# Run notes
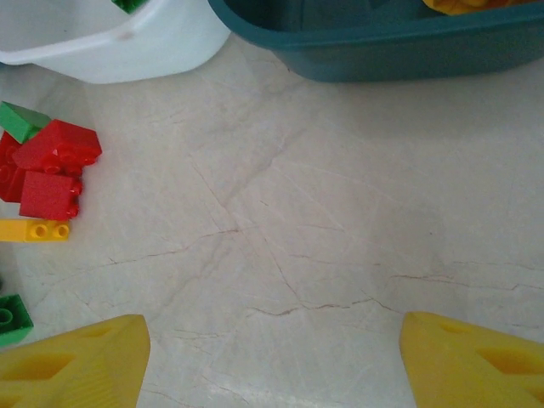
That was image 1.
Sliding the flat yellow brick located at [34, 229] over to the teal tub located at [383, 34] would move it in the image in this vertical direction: up.
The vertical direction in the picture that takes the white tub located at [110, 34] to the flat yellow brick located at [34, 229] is down.
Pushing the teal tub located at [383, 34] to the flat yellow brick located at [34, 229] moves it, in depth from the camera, farther
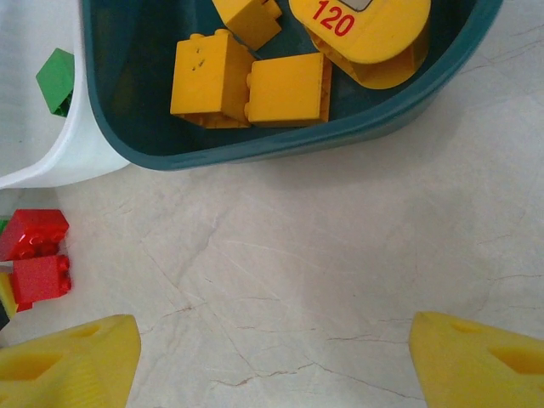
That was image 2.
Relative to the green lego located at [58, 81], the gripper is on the right.
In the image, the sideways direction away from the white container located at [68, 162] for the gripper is right.
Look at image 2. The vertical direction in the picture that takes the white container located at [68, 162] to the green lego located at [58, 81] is up.
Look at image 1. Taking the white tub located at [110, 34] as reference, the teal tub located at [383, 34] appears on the right side in the photo.
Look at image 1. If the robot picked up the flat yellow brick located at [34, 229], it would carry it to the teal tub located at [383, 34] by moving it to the right in the frame.
